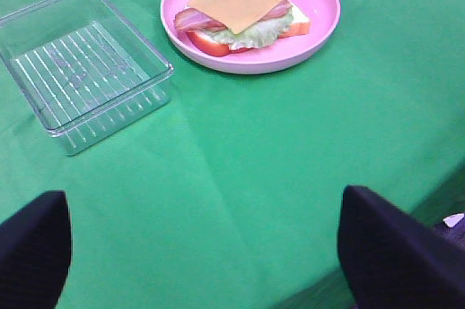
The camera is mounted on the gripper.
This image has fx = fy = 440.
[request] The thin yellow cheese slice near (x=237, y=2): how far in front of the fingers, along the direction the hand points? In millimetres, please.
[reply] about 418 millimetres
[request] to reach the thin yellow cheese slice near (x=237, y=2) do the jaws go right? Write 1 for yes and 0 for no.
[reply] 1
